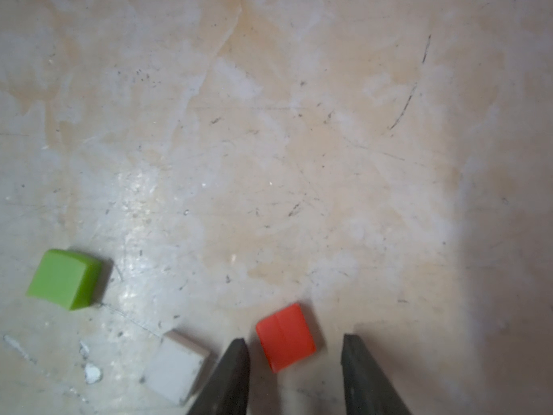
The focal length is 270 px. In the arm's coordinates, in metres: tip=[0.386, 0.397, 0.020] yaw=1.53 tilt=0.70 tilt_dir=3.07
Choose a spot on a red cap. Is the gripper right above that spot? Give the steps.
Red cap: pixel (285, 337)
Where the gripper would land: (295, 360)
Offset right in the picture: about -0.003 m
Offset up in the picture: about 0.007 m
Picture right, in the arm's axes = (cos(yaw), sin(yaw)) = (cos(1.53), sin(1.53)) = (0.041, 0.999)
Picture up, in the arm's axes = (-sin(yaw), cos(yaw)) = (-0.999, 0.041)
Move = offset right * picture right + offset up * picture up = -0.003 * (0.041, 0.999) + 0.007 * (-0.999, 0.041) = (-0.007, -0.003) m
New position = tip + move = (0.386, 0.397) + (-0.007, -0.003) = (0.379, 0.394) m
Length of the move = sqrt((-0.007)^2 + (-0.003)^2) = 0.008 m
Lined up (within 0.02 m)? 0.008 < 0.02, so yes
